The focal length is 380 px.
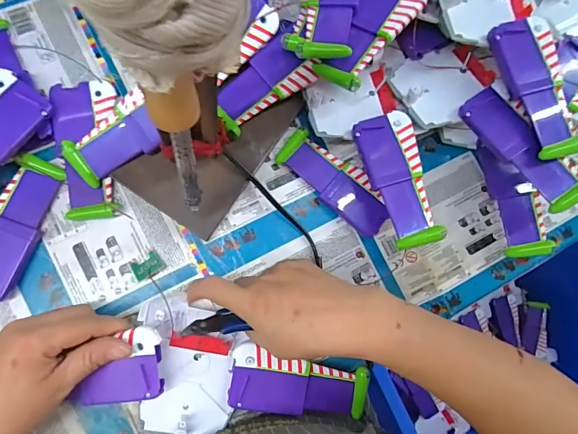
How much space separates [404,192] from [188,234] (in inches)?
7.66

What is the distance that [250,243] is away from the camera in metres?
0.354

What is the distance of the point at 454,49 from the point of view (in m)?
0.368

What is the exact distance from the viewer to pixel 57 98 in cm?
32.8

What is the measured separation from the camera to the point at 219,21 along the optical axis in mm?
122

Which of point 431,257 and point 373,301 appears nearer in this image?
point 373,301

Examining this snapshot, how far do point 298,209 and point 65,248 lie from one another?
20.9 centimetres

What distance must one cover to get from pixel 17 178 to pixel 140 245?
11.6 centimetres

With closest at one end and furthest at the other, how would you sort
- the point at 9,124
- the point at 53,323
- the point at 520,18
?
the point at 53,323 < the point at 9,124 < the point at 520,18

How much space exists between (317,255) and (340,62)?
17.0 cm

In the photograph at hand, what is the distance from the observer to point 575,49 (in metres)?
0.354

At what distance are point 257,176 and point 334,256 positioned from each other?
106 mm

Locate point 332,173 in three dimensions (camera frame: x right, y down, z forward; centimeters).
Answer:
(4.1, -4.1, 36.6)

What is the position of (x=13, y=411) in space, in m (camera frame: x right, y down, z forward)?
(-0.177, 0.125, 0.240)

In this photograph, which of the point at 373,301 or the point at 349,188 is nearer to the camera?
the point at 373,301

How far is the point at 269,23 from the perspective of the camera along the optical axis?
0.334 metres

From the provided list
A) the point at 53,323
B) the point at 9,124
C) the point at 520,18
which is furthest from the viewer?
the point at 520,18

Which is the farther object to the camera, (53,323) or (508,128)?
(508,128)

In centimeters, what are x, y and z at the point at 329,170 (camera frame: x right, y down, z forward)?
(3.8, -4.5, 36.6)

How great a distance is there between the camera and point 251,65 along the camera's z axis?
341 mm

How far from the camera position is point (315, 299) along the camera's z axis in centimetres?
27.6

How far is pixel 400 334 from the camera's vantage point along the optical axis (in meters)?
0.255

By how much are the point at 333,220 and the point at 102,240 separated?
0.692 ft
